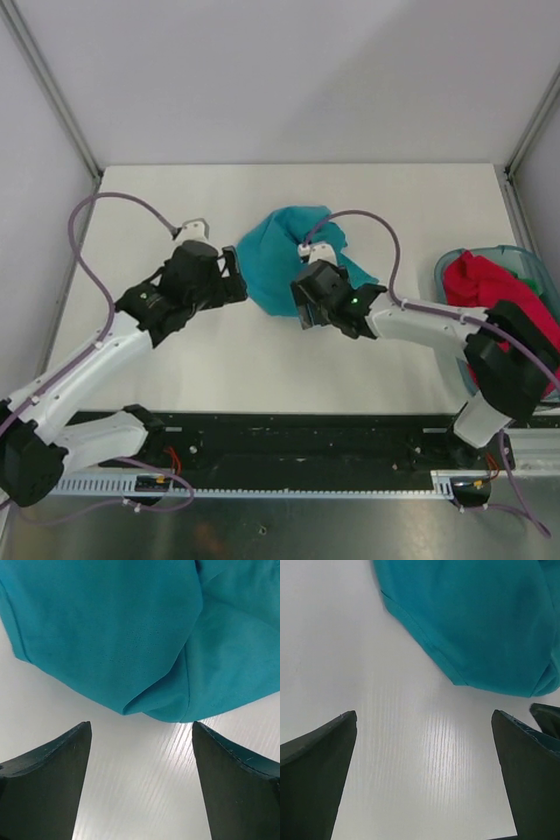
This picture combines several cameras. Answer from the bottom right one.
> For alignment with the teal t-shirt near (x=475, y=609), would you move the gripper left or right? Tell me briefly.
Confirmed: right.
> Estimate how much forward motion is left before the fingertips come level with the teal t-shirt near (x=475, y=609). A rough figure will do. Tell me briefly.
19 centimeters.
